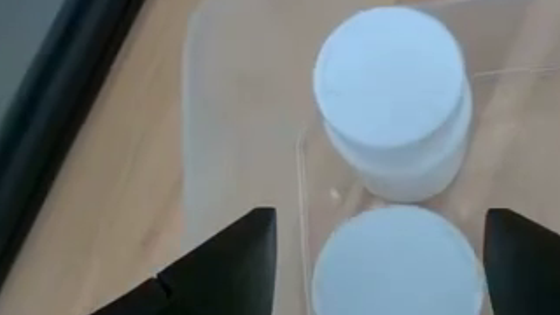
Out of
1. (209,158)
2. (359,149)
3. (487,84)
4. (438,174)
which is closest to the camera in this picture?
(359,149)

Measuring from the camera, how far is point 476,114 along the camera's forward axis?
20.0cm

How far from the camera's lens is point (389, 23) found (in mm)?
141

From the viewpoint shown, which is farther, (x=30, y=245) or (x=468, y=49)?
(x=30, y=245)

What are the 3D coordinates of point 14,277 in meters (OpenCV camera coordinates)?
(-0.104, 0.047, 0.230)

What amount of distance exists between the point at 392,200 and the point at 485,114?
0.05m

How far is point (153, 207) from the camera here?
8.77 inches

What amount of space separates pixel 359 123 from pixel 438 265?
0.04 meters

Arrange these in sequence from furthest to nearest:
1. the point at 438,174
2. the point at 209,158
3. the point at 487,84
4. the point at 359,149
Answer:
the point at 209,158 → the point at 487,84 → the point at 438,174 → the point at 359,149

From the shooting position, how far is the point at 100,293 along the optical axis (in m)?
0.22

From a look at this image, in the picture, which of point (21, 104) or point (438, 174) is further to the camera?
point (21, 104)

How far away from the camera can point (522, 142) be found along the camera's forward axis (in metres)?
0.19

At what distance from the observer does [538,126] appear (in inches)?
7.63

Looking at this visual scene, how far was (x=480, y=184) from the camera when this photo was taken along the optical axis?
0.20 meters

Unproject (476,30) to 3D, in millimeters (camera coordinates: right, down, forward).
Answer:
(74, -47, 206)

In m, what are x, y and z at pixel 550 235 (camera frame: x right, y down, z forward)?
(0.043, 0.012, 0.089)

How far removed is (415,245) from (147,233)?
123mm

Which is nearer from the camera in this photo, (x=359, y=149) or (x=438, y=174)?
(x=359, y=149)

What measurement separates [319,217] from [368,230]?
7.4 centimetres

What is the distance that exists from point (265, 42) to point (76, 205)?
9.9 centimetres

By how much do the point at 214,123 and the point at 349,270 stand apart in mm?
109

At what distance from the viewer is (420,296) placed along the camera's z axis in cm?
12.7

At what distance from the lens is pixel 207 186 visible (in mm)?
220
